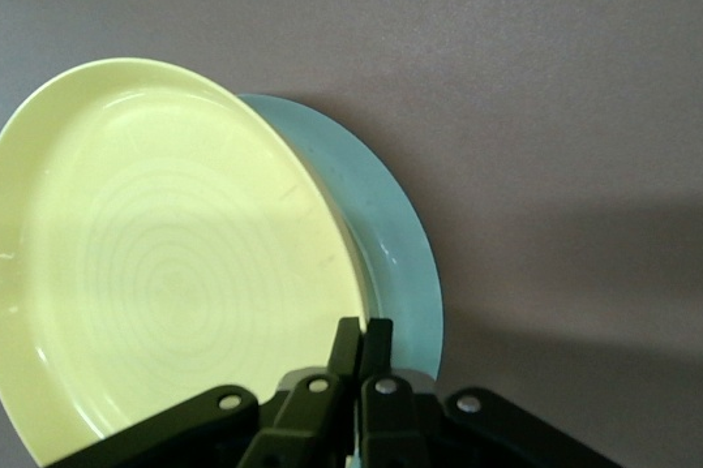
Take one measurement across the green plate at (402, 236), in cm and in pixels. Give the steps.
Physical span ≈ 11.5 cm
Opposite edges: (300, 105), (441, 350)
Span in pixels = √((441 - 300)² + (350 - 105)²) = 283 px
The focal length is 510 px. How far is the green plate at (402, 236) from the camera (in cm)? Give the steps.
Depth = focal length × physical span / span in pixels = 510 × 11.5 / 283 = 20.7 cm
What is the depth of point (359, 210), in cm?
19.9
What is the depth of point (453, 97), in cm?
19.0
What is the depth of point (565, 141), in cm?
17.6
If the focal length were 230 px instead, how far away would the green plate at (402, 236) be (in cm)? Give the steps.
Depth = focal length × physical span / span in pixels = 230 × 11.5 / 283 = 9.3 cm
